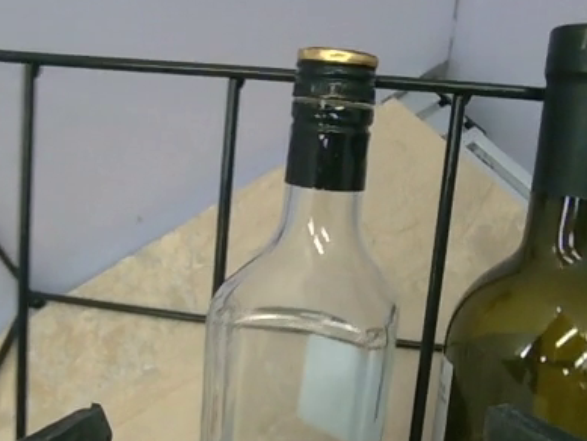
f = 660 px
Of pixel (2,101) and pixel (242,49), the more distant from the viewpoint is pixel (242,49).
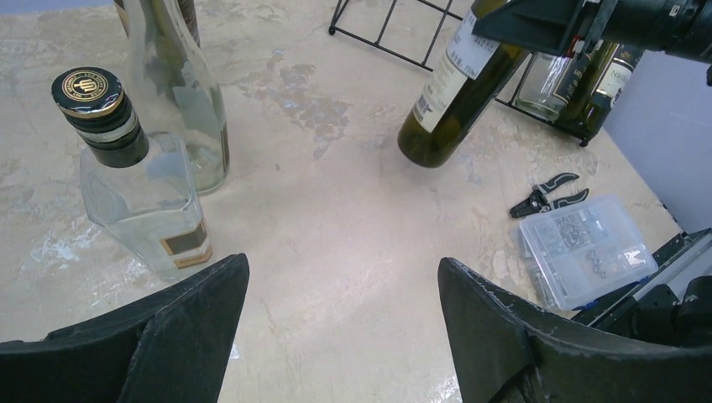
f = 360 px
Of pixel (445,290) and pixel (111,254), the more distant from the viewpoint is pixel (111,254).
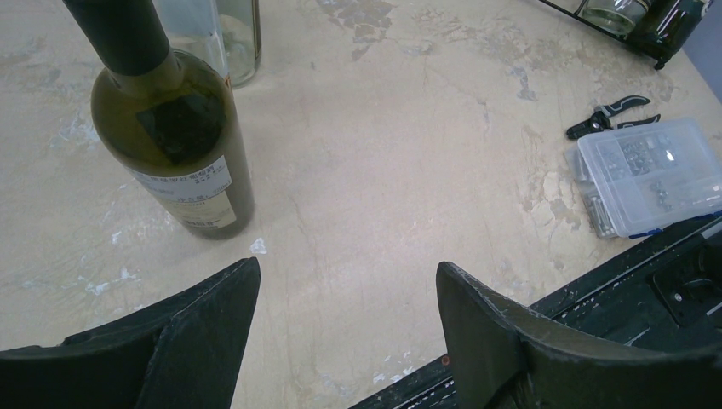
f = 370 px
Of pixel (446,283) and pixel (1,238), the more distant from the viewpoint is pixel (1,238).
